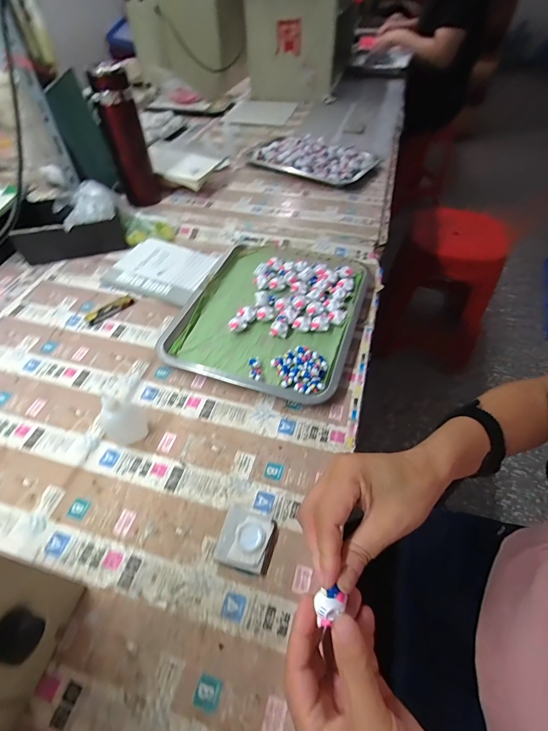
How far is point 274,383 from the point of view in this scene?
469 millimetres

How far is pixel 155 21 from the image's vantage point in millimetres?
1059

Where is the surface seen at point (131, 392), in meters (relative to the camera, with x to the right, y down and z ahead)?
(-0.191, 0.037, 0.469)

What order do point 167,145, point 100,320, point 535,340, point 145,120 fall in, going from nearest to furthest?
1. point 100,320
2. point 167,145
3. point 145,120
4. point 535,340

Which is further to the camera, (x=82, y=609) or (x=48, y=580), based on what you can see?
(x=82, y=609)

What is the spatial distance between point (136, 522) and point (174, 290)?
0.369 metres

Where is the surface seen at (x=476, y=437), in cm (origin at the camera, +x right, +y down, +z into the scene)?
(18.0, 6.4, 31.0)

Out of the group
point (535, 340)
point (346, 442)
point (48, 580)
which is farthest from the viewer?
point (535, 340)

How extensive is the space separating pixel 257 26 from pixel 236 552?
4.301ft

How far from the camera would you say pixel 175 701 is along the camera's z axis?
0.278 meters

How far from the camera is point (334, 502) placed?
0.251 m

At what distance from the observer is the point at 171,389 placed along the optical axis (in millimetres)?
472

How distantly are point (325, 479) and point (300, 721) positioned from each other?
15.0 cm

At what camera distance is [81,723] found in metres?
0.273

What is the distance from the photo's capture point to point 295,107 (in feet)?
3.427

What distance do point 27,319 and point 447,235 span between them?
106.1 centimetres

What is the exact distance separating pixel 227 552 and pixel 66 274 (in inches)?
22.16

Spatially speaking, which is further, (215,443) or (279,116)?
(279,116)

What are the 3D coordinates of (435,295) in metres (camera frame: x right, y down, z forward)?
(0.625, -0.271, 1.355)

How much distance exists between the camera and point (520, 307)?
1.476 meters

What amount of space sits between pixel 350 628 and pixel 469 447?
172mm

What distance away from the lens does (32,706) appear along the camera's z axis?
0.919 ft

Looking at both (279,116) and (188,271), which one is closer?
(188,271)
